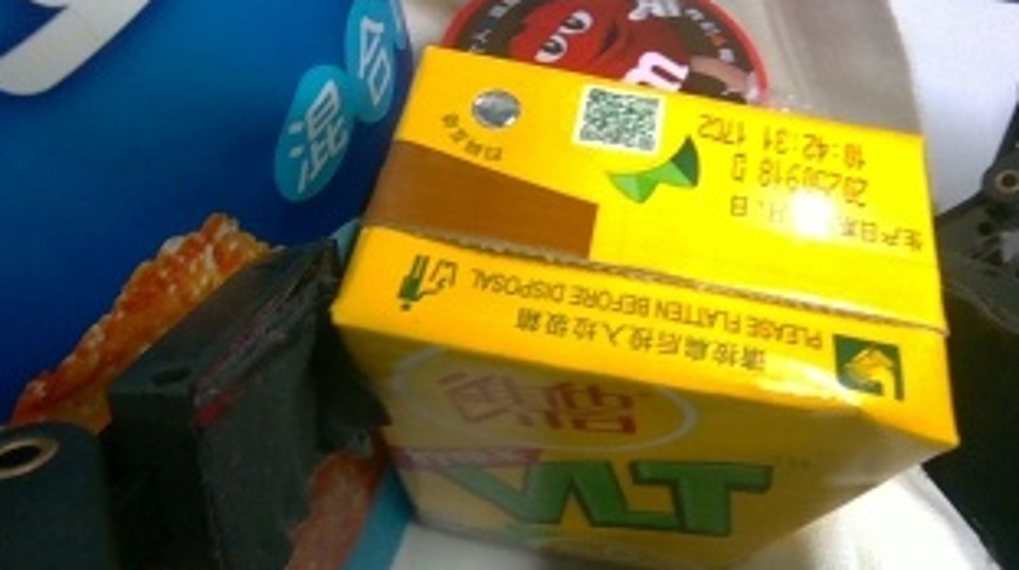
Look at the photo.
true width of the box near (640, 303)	5.9 centimeters.
